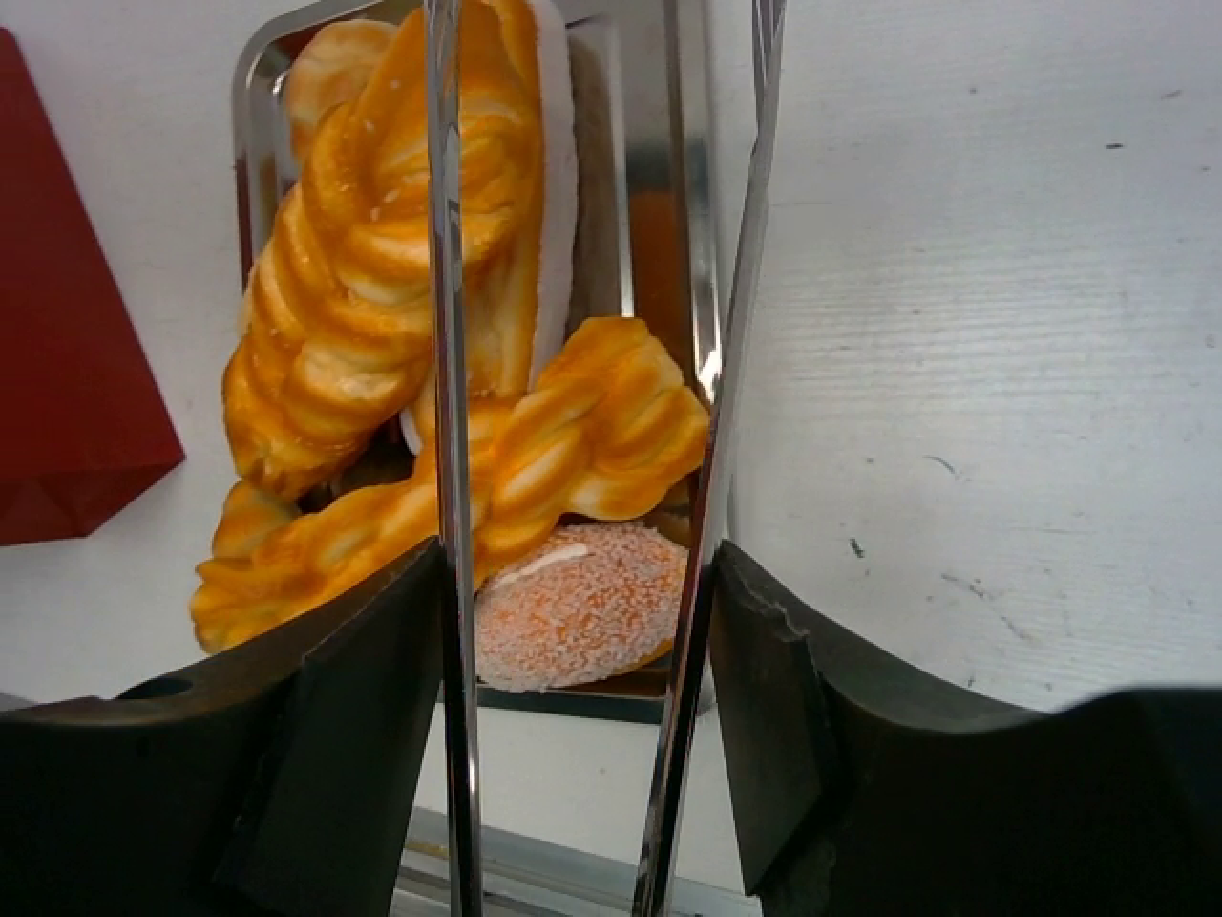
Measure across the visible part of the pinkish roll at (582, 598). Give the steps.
Physical span ≈ 6.1 cm
Endpoints: (582, 526), (582, 684)
Span in pixels = 684 − 526 = 158 px
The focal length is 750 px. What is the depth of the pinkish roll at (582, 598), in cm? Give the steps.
Depth = focal length × physical span / span in pixels = 750 × 6.1 / 158 = 29.0 cm
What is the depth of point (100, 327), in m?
0.432
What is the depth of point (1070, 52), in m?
0.257
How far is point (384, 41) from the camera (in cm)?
32.5
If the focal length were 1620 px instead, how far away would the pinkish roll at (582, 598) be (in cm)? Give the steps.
Depth = focal length × physical span / span in pixels = 1620 × 6.1 / 158 = 62.5 cm
